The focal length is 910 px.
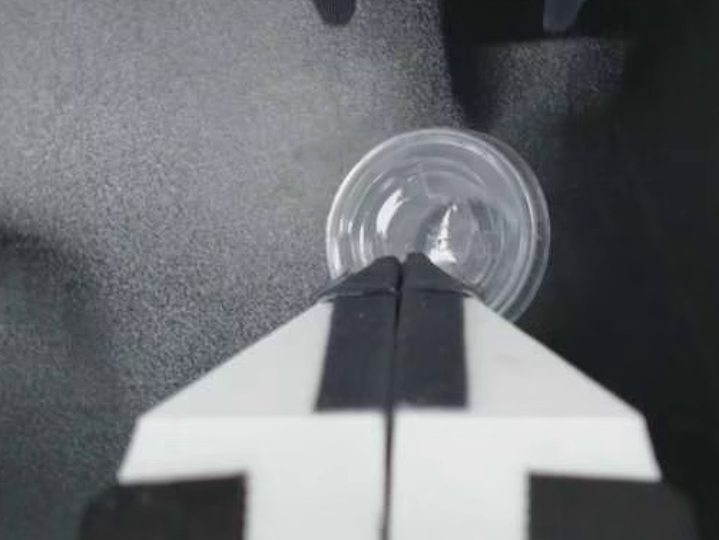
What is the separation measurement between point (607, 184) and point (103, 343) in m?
0.132

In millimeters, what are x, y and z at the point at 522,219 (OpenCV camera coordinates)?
(36, -11, 202)

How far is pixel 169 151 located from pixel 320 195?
0.044 m

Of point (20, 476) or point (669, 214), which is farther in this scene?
point (20, 476)

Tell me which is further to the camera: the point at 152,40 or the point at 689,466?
the point at 152,40

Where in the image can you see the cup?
[438,209]

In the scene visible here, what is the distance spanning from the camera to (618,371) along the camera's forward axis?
0.643 ft

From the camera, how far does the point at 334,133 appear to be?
223 mm

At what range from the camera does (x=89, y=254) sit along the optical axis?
242mm

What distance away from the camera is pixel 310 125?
22.5cm

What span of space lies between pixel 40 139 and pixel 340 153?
88 millimetres

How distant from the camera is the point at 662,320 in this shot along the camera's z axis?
194mm

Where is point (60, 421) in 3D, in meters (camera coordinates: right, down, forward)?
(-0.077, 0.040, 0.239)

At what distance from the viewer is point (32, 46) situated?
258mm

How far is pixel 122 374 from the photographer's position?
234 millimetres

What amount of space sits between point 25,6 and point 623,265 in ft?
0.588

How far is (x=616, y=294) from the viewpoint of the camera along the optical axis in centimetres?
19.8
